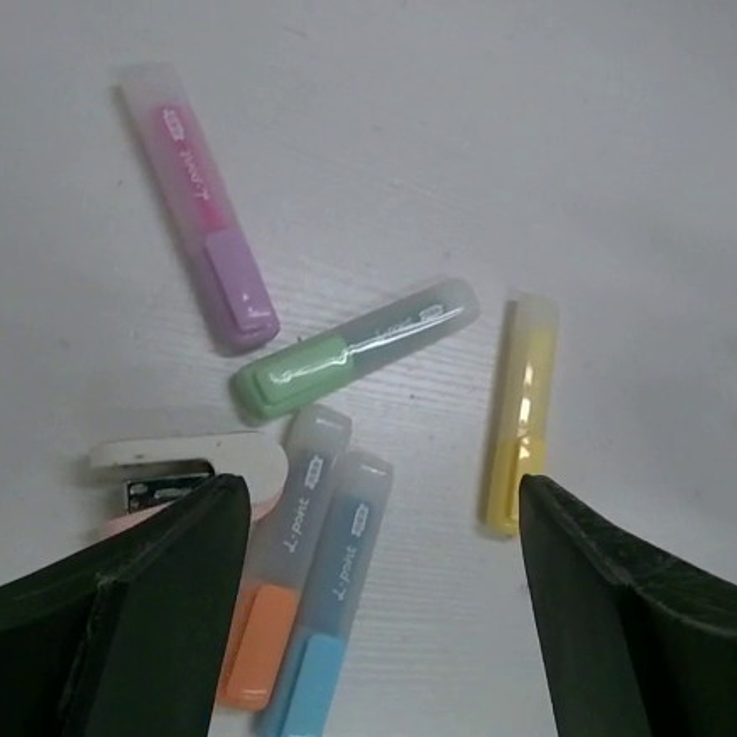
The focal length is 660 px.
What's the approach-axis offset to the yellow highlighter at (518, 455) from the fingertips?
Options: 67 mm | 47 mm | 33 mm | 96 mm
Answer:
96 mm
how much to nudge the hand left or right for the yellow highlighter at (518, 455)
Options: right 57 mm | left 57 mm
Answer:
right 57 mm
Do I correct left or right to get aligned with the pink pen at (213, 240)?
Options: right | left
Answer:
left
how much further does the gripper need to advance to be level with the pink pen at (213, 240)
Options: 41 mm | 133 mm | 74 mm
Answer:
133 mm
